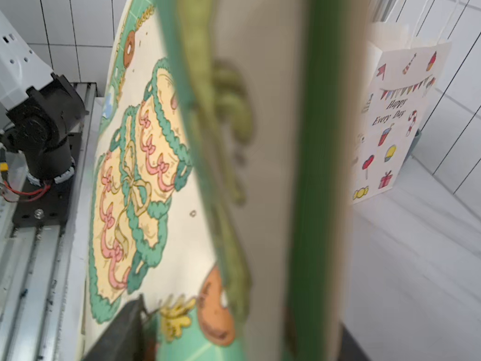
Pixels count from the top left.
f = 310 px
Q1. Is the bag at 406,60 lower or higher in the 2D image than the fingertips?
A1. higher

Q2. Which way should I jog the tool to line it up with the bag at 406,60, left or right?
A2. right

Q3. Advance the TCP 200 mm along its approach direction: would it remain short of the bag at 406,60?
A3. yes

